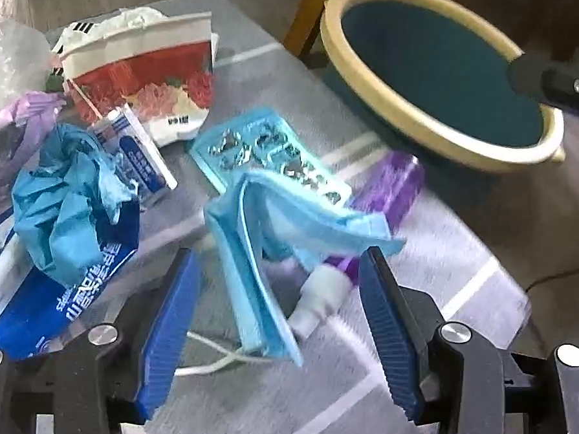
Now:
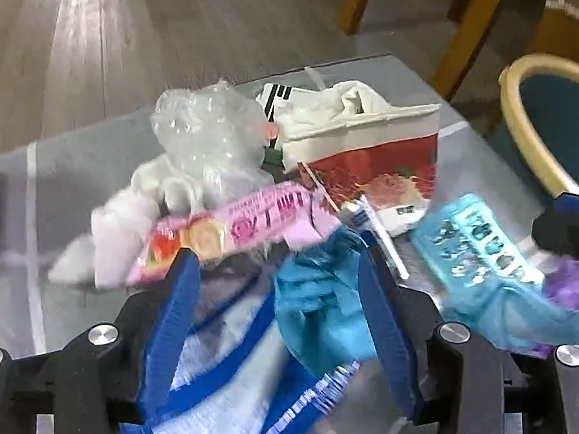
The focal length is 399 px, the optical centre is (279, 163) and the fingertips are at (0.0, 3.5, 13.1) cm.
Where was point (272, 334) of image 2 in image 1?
[17, 234]
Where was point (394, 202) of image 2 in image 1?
[166, 113]
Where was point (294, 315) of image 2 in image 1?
[29, 227]
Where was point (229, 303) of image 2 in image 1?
[4, 216]
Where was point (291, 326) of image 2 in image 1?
[30, 236]
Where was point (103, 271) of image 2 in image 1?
out of view
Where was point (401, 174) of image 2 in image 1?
[170, 83]
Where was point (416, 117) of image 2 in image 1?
[178, 23]
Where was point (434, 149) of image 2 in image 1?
[205, 57]
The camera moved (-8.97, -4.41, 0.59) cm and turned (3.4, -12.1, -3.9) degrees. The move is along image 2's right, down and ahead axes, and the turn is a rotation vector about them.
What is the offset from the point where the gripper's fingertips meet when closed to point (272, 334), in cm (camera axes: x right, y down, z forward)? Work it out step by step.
Match in image 1: (17, 234)
Lens distortion: too large to triangulate
Depth ≈ 17.5 cm
Right of the camera ≈ -0.4 cm
Down from the camera ≈ 8.1 cm
Offset = (right, down, depth) - fingertips = (-0.4, 8.1, 17.5) - (0.0, 3.5, 13.1) = (-0.4, 4.6, 4.4) cm
Is that point where the fingertips would close? no
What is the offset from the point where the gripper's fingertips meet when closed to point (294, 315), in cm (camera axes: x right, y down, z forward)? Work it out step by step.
Match in image 1: (29, 227)
Lens distortion: too large to triangulate
Depth ≈ 16.8 cm
Right of the camera ≈ 0.6 cm
Down from the camera ≈ 6.8 cm
Offset = (right, down, depth) - fingertips = (0.6, 6.8, 16.8) - (0.0, 3.5, 13.1) = (0.6, 3.3, 3.7) cm
Is that point where the fingertips would close? no
